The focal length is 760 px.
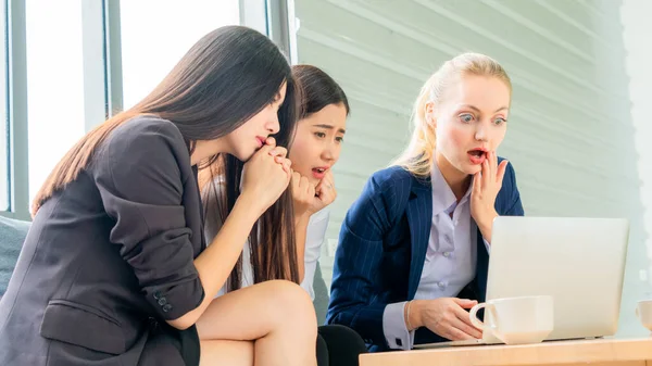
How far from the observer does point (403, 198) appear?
1742 millimetres

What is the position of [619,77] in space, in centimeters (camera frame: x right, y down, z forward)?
(194, -70, 500)

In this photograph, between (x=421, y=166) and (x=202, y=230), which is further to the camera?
(x=421, y=166)

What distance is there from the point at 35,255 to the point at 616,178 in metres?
4.40

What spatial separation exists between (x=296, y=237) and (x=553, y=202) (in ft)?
9.82

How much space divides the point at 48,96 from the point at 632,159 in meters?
3.93

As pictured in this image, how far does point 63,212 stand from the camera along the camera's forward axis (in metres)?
1.08

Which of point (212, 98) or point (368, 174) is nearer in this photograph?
point (212, 98)

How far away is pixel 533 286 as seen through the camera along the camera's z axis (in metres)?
1.08

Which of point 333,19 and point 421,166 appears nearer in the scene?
point 421,166

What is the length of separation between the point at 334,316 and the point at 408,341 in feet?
0.77

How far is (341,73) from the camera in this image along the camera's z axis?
3.03 meters

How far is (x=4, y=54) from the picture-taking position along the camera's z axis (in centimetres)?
202

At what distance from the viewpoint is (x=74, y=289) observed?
3.34 ft

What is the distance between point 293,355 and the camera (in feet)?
3.67

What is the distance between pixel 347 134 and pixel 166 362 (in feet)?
6.76

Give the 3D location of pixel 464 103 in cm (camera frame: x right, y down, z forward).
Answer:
(33, -19, 179)

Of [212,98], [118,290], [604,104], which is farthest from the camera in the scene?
[604,104]

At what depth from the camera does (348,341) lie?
1354 mm

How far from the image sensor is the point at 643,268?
476cm

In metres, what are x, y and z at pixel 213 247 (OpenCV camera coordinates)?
(-0.17, 0.10, 1.16)

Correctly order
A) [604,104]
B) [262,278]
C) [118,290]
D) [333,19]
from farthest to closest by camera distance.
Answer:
[604,104], [333,19], [262,278], [118,290]

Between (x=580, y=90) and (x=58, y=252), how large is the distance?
4.21 meters
